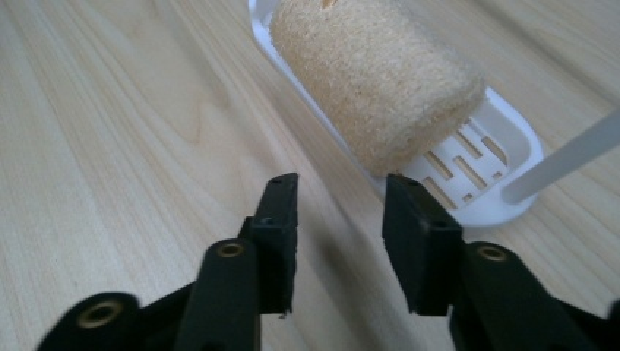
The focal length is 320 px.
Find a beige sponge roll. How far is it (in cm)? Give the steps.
Position in the image: (395, 88)
Edges: (318, 103), (421, 26)
Size in the image = sqrt((421 - 318)^2 + (103 - 26)^2) = 129 px
Real size: about 4.5 cm
Depth = focal length * real size / size in the image = 320 * 4.5 / 129 = 11.2 cm
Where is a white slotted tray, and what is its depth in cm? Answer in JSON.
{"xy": [483, 157], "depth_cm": 14.1}
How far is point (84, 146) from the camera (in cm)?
14.5
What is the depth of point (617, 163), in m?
0.143
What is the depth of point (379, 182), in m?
0.136
